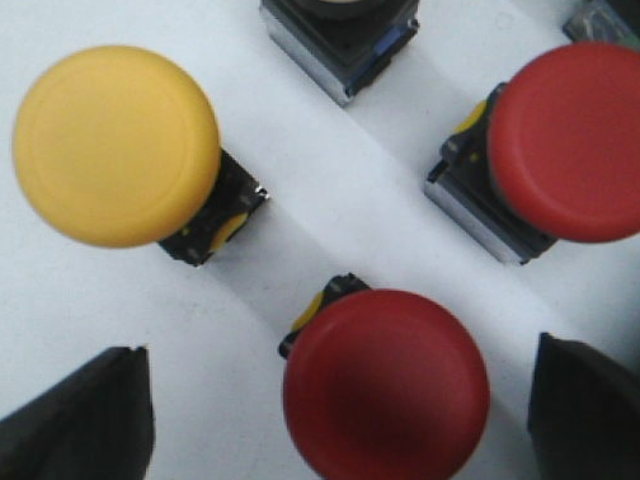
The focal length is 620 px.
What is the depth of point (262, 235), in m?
0.191
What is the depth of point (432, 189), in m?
0.180
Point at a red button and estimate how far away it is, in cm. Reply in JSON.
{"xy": [385, 386], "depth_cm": 11.5}
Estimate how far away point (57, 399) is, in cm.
9.0
